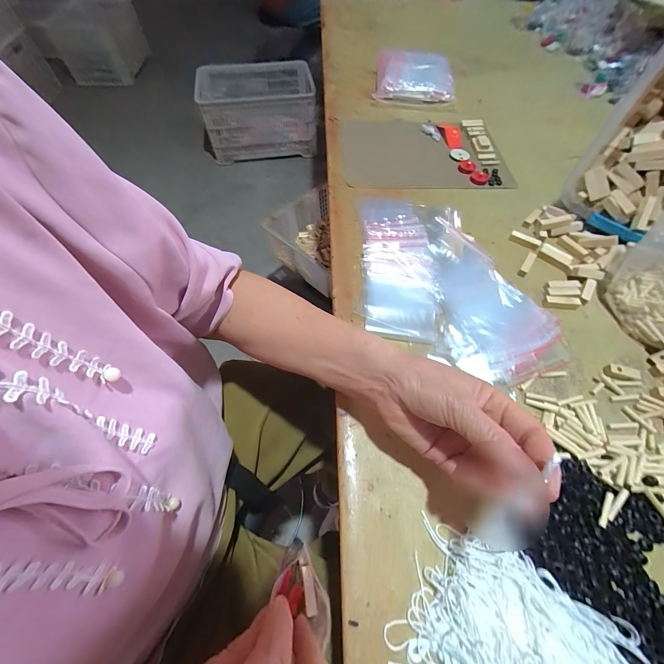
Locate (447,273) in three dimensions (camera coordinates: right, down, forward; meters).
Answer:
(0.150, -0.076, 0.391)

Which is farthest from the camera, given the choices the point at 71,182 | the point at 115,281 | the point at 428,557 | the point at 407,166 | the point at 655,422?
the point at 407,166

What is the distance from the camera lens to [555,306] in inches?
14.81

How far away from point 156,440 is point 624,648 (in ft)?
1.207

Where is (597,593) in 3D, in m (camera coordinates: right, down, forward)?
(0.204, 0.201, 0.230)

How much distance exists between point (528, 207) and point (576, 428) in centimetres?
34.9

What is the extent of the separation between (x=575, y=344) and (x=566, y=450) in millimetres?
137

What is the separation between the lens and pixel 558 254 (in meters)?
0.416

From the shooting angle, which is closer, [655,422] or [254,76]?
[655,422]

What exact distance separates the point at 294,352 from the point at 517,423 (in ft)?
0.629

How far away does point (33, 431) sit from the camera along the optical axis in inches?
6.35

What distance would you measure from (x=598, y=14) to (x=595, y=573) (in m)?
1.474

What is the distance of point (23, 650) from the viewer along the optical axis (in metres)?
0.167

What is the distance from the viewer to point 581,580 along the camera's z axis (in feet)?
0.769

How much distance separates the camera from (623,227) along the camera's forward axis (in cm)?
40.5

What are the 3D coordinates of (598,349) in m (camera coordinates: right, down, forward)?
(0.312, 0.021, 0.351)

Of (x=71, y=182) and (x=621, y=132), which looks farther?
(x=621, y=132)

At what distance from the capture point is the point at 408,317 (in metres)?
0.360

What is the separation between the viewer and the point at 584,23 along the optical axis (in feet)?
3.123

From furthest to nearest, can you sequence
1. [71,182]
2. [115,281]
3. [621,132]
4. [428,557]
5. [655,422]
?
1. [621,132]
2. [655,422]
3. [428,557]
4. [115,281]
5. [71,182]

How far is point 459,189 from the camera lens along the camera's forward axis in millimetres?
514

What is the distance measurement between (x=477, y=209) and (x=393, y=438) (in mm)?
394

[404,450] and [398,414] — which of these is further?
[404,450]
